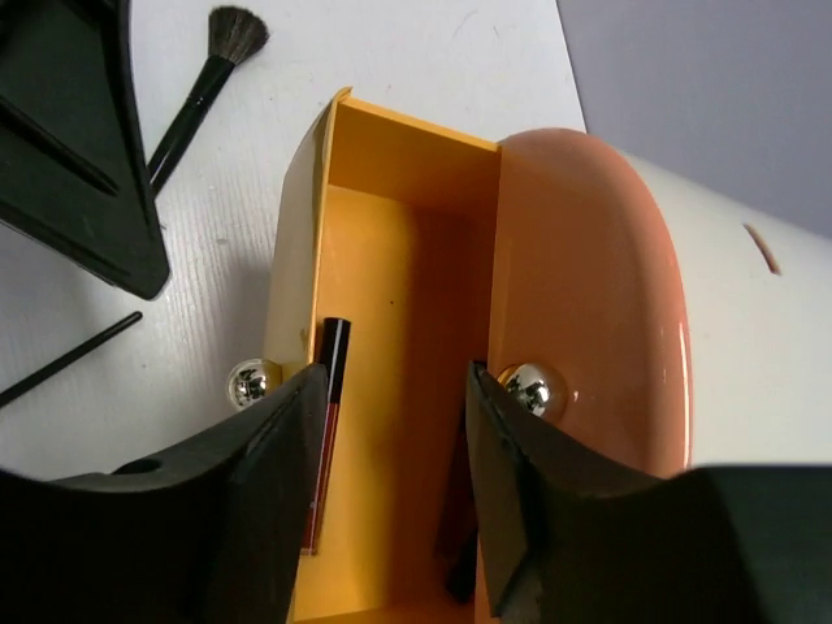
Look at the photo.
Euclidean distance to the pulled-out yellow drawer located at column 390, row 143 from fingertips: 10.9 cm
